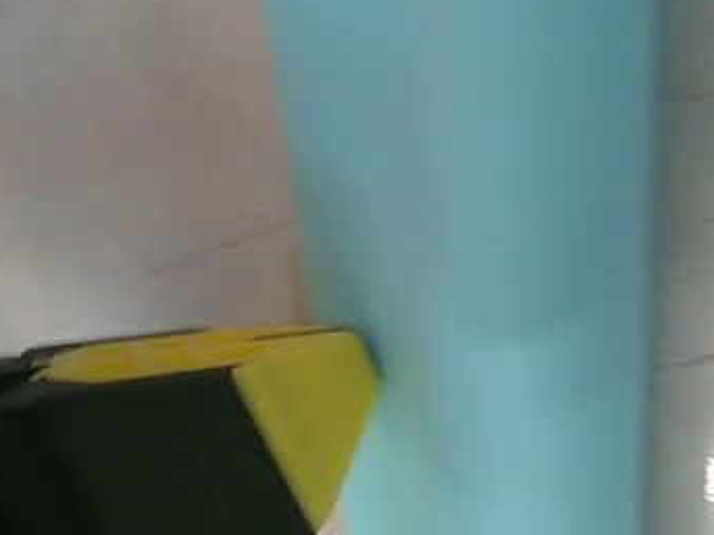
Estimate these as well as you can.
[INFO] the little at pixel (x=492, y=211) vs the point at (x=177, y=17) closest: the little at pixel (x=492, y=211)
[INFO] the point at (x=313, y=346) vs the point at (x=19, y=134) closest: the point at (x=313, y=346)
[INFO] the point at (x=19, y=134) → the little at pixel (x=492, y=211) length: 0.174 m
